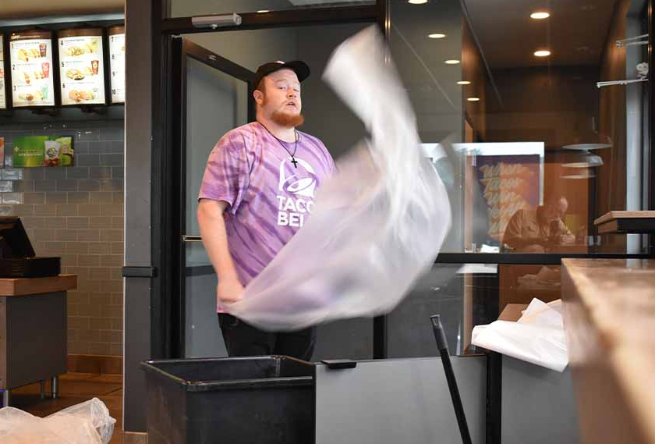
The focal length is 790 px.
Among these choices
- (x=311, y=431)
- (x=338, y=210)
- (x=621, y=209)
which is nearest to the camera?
(x=311, y=431)

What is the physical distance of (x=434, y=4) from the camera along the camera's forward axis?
11.7 ft

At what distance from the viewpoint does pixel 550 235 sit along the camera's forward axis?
3.43m

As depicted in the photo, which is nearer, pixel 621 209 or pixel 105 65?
pixel 621 209

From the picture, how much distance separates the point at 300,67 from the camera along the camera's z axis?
9.71 ft

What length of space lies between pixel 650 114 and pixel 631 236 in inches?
20.9

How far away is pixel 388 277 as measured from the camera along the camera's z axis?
2.22 meters

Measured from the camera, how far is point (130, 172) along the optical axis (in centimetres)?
385

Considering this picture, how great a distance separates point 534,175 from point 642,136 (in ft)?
1.57

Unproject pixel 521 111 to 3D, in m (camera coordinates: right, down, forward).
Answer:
(0.85, -0.48, 3.47)

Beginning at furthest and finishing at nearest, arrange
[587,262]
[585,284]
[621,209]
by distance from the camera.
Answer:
[621,209], [587,262], [585,284]

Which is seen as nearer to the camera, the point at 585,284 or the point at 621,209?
the point at 585,284

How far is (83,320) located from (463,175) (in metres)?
4.35

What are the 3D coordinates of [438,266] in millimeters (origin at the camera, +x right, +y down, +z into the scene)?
(499, 200, 3541)

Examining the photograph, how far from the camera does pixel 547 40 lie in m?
3.43

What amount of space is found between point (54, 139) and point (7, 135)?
47 cm

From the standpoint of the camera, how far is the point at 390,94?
265 cm

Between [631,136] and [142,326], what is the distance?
2.41 meters

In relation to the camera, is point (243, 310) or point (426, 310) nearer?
point (243, 310)

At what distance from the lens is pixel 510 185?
3.47 metres

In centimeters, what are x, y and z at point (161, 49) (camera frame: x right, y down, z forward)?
(-81, -85, 387)

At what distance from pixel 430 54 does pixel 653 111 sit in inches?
38.7

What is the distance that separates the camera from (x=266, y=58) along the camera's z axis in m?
3.89
